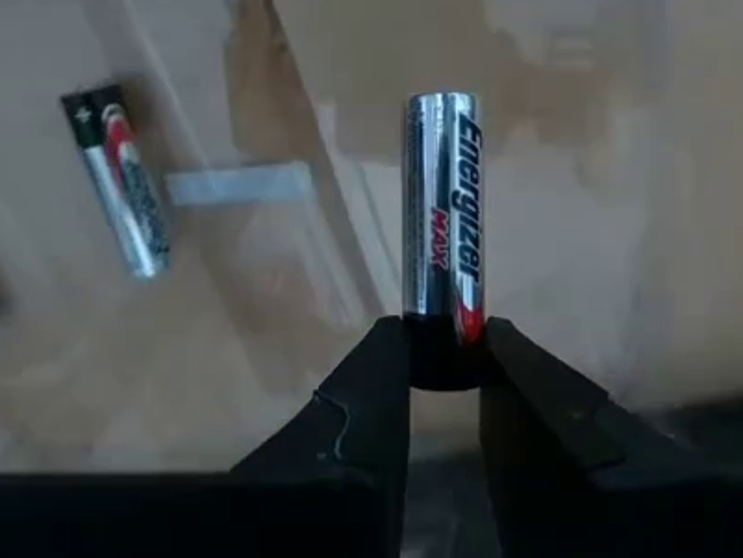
the silvery battery @ (443, 199) real width (inches)	0.5
the silvery battery @ (443, 199) major axis length (inches)	1.4
the silvery battery @ (443, 199) depth estimate (inches)	3.8
